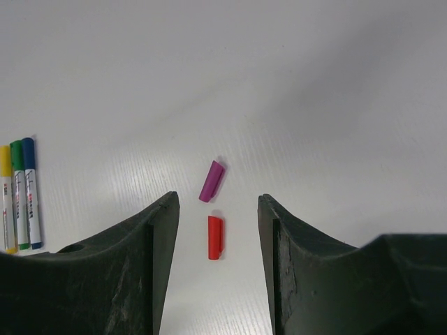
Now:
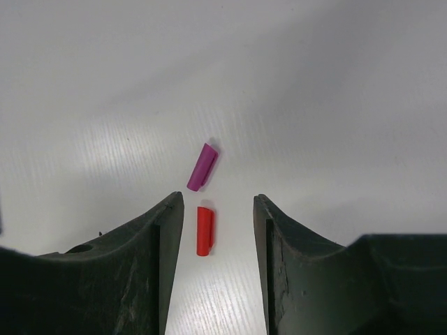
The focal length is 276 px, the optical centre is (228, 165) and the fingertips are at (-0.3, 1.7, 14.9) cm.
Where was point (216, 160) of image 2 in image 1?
[223, 174]
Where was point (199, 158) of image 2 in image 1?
[208, 173]
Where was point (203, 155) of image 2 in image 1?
[212, 171]
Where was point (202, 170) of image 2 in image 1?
[212, 183]
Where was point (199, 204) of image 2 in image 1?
[209, 214]
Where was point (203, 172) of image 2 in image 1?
[212, 185]
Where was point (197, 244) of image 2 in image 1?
[208, 249]
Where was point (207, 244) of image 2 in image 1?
[217, 249]
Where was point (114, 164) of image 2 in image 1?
[137, 182]
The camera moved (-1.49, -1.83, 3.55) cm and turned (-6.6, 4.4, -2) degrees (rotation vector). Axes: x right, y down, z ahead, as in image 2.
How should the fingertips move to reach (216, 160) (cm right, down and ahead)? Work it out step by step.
Match in image 1: (223, 174)
Lens distortion: small
With the camera's turn undone = (223, 174) rotated by (6.6, -4.4, 2) degrees = (202, 142)
Parallax in y = 142 - 160 = -18 px
Pixels from centre = 142 - 165 = -23 px
Depth = (focal length * move down - pixels from centre * move ahead) / parallax = (276 * (-1.83) - (-23) * 3.55) / (-18) = (-505.08 - (-81.65)) / (-18) = -423.43 / (-18) = 23.5 cm
Right of the camera = (x - centre x) * depth / focal length = (216 - 228) * 23.5 / 276 = -1.0 cm
Down from the camera = (y - centre y) * depth / focal length = (160 - 165) * 23.5 / 276 = -0.4 cm
Offset = (right, down, depth) - fingertips = (-1.0, -0.4, 23.5) - (-0.3, 1.7, 14.9) = (-0.7, -2.1, 8.6) cm
If I closed now, would that point be between the fingertips? no
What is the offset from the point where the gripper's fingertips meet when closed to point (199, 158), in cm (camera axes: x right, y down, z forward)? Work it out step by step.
Match in image 1: (208, 173)
Lens distortion: small
With the camera's turn undone = (208, 173) rotated by (6.6, -4.4, 2) degrees = (187, 140)
Parallax in y = 140 - 158 = -18 px
Pixels from centre = 140 - 165 = -25 px
Depth = (focal length * move down - pixels from centre * move ahead) / parallax = (276 * (-1.83) - (-25) * 3.55) / (-18) = (-505.08 - (-88.75)) / (-18) = -416.33 / (-18) = 23.1 cm
Right of the camera = (x - centre x) * depth / focal length = (199 - 228) * 23.1 / 276 = -2.4 cm
Down from the camera = (y - centre y) * depth / focal length = (158 - 165) * 23.1 / 276 = -0.6 cm
Offset = (right, down, depth) - fingertips = (-2.4, -0.6, 23.1) - (-0.3, 1.7, 14.9) = (-2.1, -2.3, 8.2) cm
If I closed now, would that point be between the fingertips? no
